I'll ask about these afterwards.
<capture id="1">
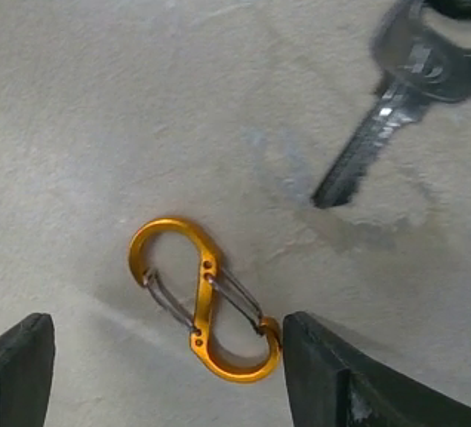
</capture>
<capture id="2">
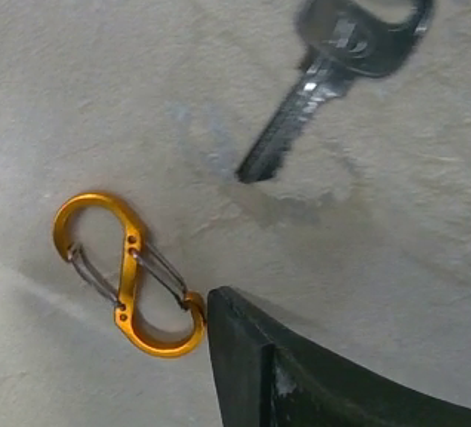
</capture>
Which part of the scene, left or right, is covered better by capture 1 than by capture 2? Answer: left
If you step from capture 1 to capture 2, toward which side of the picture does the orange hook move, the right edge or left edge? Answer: left edge
